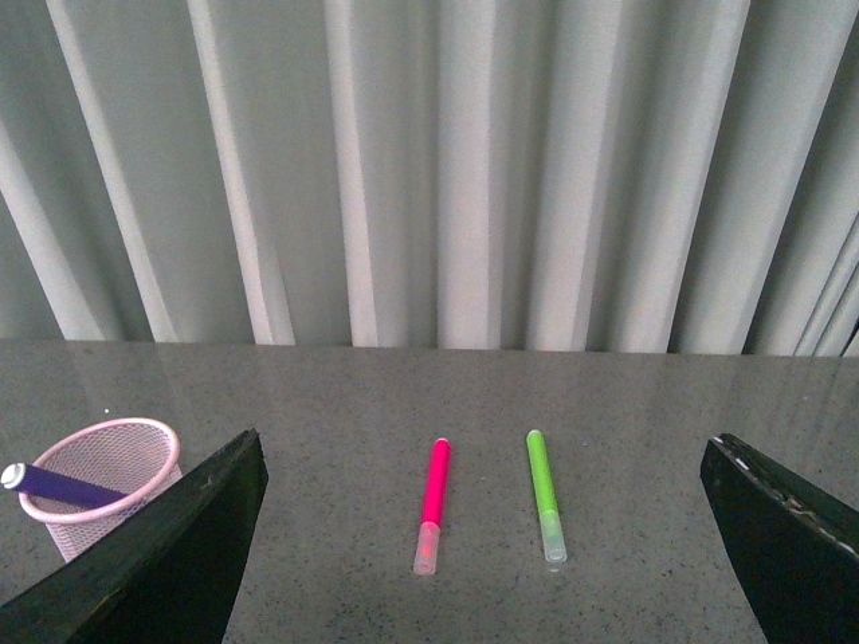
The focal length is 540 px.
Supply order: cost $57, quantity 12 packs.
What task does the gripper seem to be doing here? Putting markers into a basket
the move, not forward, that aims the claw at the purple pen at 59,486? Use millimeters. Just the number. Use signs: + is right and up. -224, -164
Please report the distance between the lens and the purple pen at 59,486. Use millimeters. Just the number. 308
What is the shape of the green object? It is long, thin and straight, like a stick with rounded ends.
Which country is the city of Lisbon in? Lisbon is in Portugal.
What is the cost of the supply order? The supply order costs $57.
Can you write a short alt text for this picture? Two bright markers lie on a dark speckled surface near a pale pink mesh basket holding a purple marker, with gray curtains behind.
